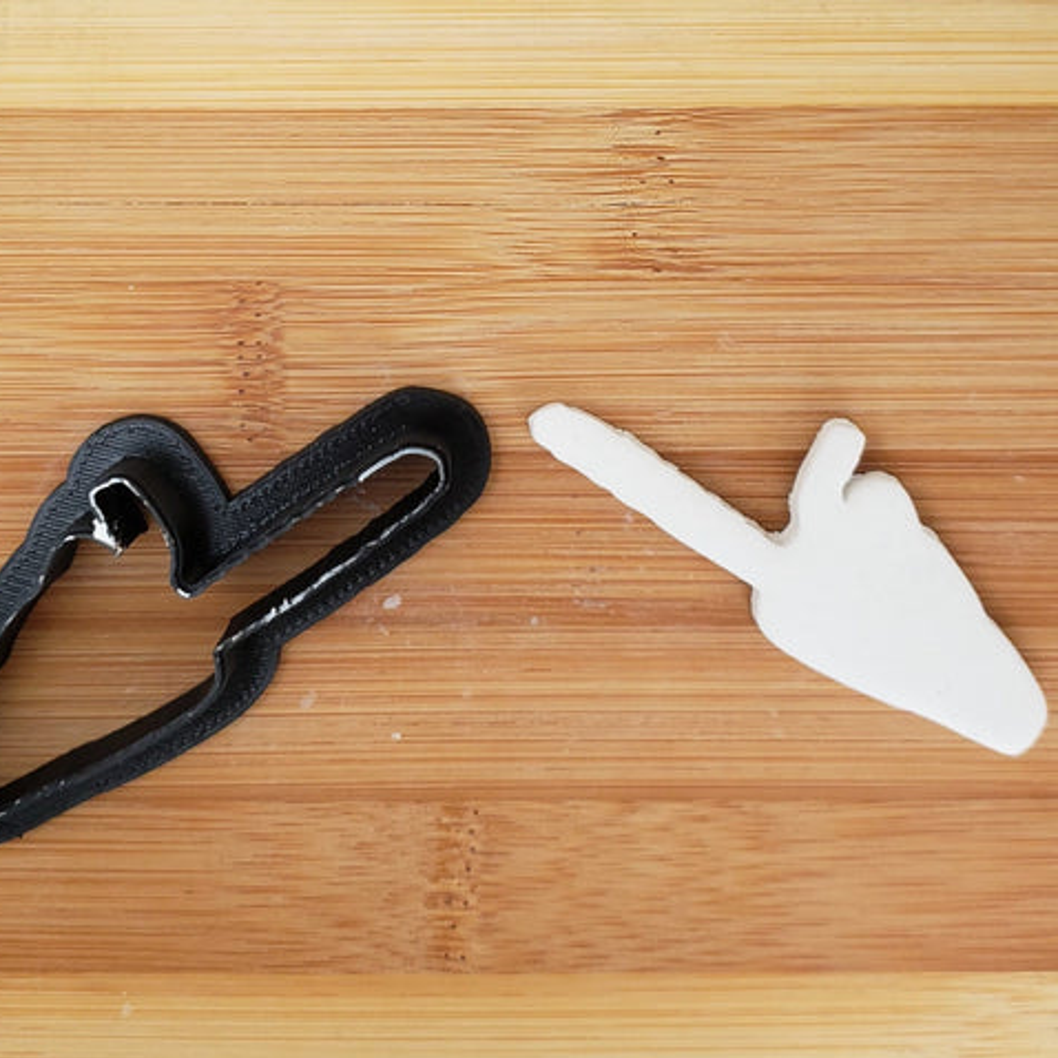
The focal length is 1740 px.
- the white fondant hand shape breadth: 2.1 centimeters
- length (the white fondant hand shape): 6.1 centimeters
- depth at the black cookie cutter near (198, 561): 18.4 centimeters
